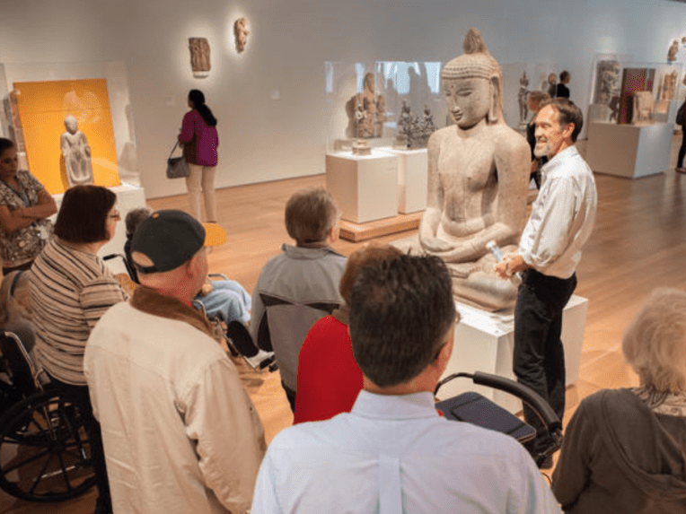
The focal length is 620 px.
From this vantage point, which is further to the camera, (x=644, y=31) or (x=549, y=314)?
(x=644, y=31)

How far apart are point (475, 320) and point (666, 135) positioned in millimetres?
9614

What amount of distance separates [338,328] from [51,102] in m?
5.29

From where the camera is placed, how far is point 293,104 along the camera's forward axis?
10666mm

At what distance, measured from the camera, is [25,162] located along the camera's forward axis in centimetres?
592

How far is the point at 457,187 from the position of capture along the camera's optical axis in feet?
12.5

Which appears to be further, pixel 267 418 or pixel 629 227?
pixel 629 227

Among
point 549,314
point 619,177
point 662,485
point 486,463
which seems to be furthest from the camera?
point 619,177

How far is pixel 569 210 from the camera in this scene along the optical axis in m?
2.71

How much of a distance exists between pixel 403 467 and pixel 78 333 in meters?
1.85

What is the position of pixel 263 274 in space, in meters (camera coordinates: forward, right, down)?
(2.41, -0.30, 0.07)

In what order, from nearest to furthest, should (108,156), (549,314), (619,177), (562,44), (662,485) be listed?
1. (662,485)
2. (549,314)
3. (108,156)
4. (619,177)
5. (562,44)

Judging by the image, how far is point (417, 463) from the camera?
0.92 metres

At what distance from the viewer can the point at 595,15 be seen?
14798 millimetres

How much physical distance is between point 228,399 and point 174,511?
0.41 meters

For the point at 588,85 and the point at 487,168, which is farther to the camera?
the point at 588,85

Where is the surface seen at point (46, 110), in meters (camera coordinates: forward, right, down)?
(5.93, -2.74, -1.36)

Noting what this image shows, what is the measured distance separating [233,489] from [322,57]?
991cm

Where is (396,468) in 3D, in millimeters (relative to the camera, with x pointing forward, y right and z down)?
(915, 80, 314)

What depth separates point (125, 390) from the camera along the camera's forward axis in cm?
167

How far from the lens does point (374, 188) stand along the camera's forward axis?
7752 millimetres

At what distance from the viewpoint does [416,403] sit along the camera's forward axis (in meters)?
1.00

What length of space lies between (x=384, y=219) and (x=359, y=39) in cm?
454
